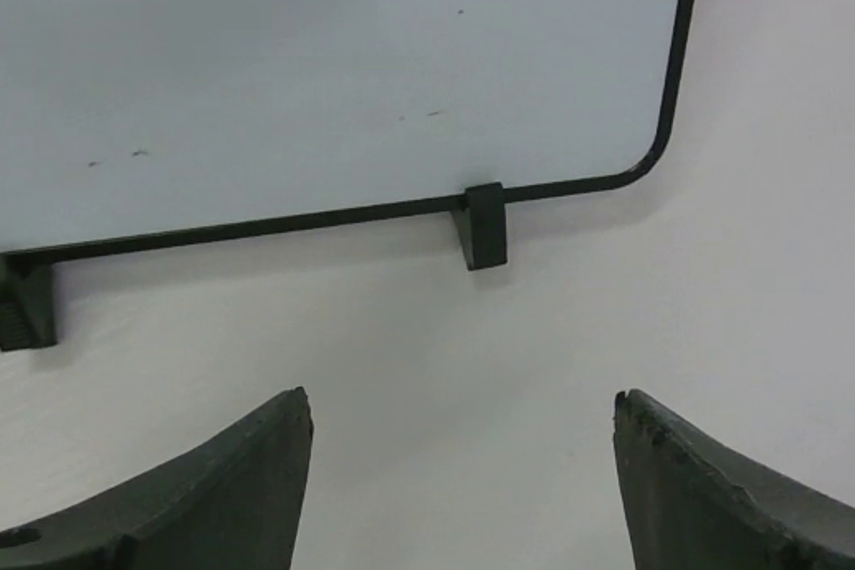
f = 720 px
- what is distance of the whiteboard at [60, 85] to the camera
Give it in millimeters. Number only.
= 197
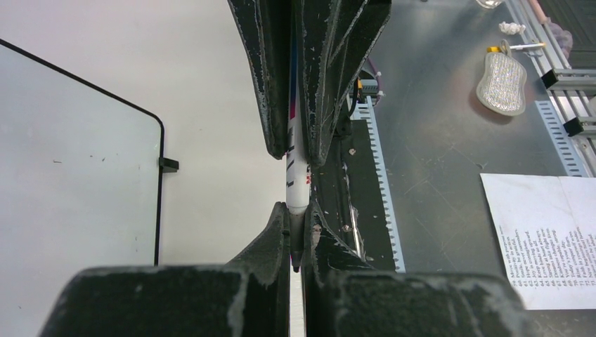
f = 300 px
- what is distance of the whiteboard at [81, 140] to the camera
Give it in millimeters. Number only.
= 332
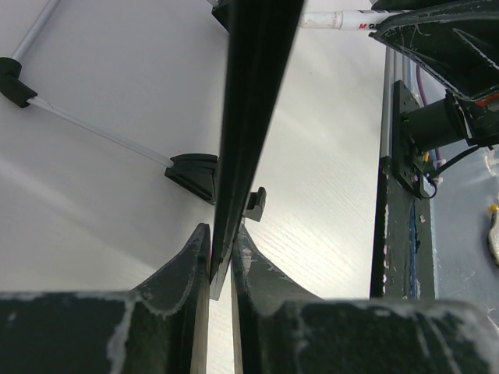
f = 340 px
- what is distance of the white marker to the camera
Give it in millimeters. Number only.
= 181
